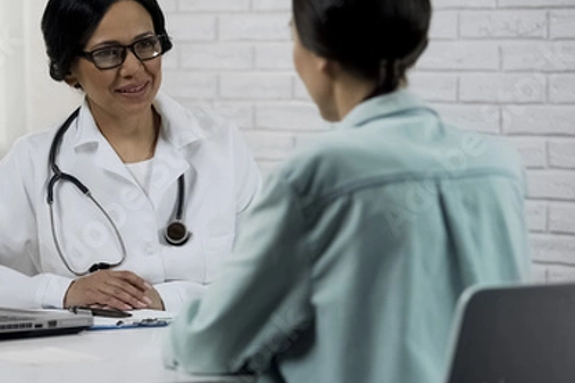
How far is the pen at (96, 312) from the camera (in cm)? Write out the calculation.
Opposite edges: (68, 309), (132, 315)
Physical size parallel to the image plane ≈ 8.6 cm
Size in pixels = √((132 - 68)² + (315 - 309)²) = 64 px
Focal length ≈ 1940 px
Depth = focal length × physical size / size in pixels = 1940 × 8.6 / 64 = 260.7 cm
